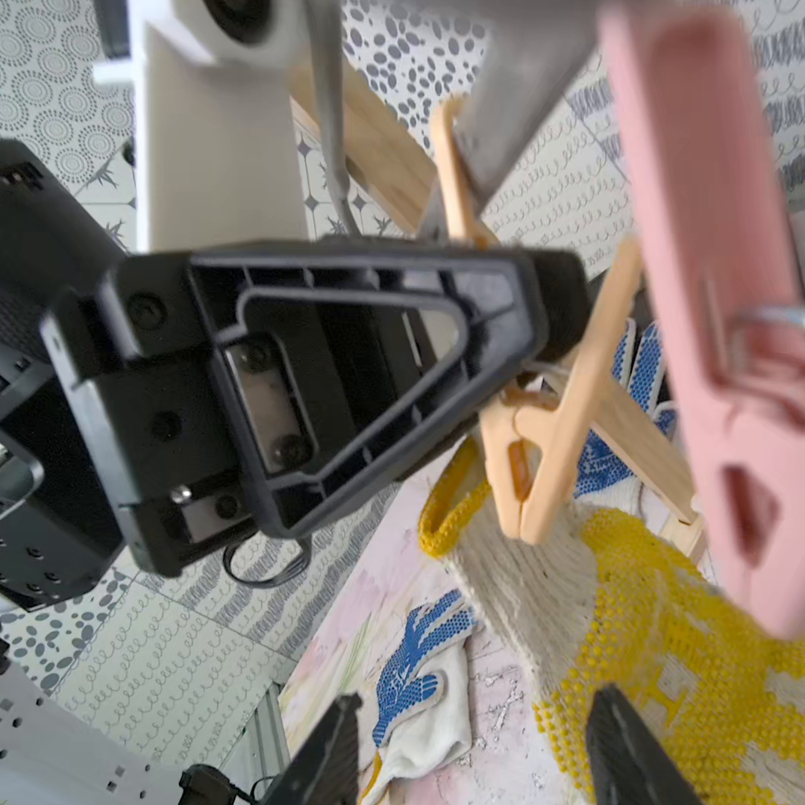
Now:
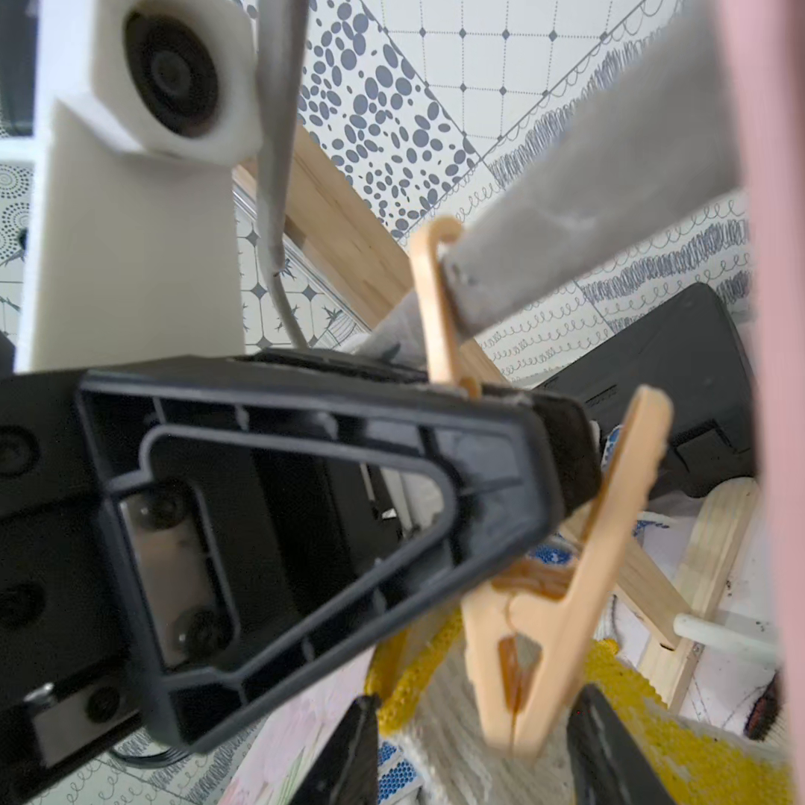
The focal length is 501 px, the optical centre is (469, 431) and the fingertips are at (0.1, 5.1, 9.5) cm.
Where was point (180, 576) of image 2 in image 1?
[273, 410]
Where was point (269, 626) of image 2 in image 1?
[339, 440]
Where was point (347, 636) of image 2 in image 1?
[394, 443]
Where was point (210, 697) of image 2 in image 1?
[300, 497]
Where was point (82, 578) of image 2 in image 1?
[204, 410]
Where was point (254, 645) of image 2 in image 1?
[328, 454]
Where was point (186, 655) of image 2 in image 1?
[282, 465]
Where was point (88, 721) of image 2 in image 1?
[218, 516]
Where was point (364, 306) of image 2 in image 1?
[402, 214]
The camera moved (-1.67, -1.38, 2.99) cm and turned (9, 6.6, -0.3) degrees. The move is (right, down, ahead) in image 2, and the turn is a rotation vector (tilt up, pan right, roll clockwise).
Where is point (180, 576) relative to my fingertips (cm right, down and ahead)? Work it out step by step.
Match in image 1: (273, 410)
Lens distortion: small, but non-square pixels can throw off triangulation
Estimated depth ≈ 9.1 cm
Right of the camera ≈ -5.2 cm
Down from the camera ≈ 2.4 cm
From the fingertips = (right, down, depth) - fingertips = (-5.2, 2.4, 9.1) - (0.1, 5.1, 9.5) = (-5.3, -2.7, -0.4) cm
If I closed now, would that point be between the fingertips? no
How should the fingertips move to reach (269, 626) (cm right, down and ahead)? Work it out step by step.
Match in image 1: (339, 440)
Lens distortion: small, but non-square pixels can throw off triangulation
Estimated depth ≈ 9.4 cm
Right of the camera ≈ -3.7 cm
Down from the camera ≈ 3.4 cm
From the fingertips = (right, down, depth) - fingertips = (-3.7, 3.4, 9.4) - (0.1, 5.1, 9.5) = (-3.8, -1.7, -0.1) cm
If I closed now, would that point be between the fingertips? maybe
